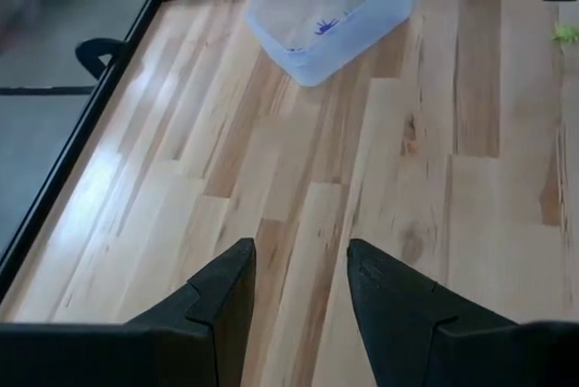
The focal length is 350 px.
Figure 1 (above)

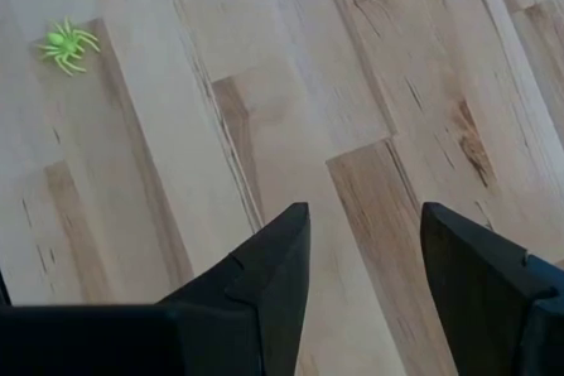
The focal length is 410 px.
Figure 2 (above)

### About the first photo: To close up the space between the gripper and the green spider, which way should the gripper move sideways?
right

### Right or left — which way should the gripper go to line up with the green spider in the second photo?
left

